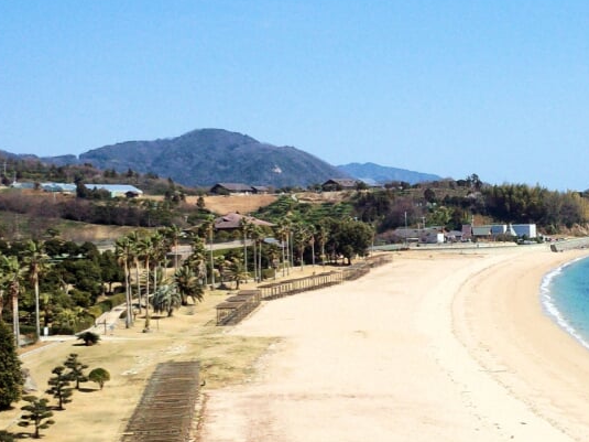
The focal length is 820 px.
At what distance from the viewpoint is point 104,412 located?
1319 inches

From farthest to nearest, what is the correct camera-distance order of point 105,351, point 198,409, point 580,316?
1. point 580,316
2. point 105,351
3. point 198,409

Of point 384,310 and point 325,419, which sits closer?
point 325,419

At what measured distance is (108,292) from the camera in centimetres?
7114

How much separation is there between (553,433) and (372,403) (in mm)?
7874

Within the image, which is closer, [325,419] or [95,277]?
[325,419]

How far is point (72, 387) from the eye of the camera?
123ft

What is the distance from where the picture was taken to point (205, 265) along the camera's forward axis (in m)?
78.9

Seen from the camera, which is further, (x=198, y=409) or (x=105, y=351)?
(x=105, y=351)

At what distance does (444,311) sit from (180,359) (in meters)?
24.0

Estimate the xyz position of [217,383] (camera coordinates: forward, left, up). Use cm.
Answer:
(3818, 348, -749)

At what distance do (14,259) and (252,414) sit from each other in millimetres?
18398

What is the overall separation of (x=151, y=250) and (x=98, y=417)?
28.1 meters

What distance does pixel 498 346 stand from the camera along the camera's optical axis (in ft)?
153

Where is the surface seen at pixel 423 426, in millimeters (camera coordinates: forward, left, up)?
(29810, -4772, -7654)

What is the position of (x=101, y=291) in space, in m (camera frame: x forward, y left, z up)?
(69.87, 15.45, -5.95)

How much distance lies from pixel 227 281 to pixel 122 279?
36.1ft

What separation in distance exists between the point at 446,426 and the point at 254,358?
15.9 m

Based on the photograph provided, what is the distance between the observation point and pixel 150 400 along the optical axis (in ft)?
106

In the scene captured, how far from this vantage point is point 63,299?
59856mm

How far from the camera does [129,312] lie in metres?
55.6

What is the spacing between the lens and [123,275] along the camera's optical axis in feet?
237

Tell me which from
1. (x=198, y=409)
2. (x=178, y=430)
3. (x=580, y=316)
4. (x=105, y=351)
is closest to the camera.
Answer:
(x=178, y=430)
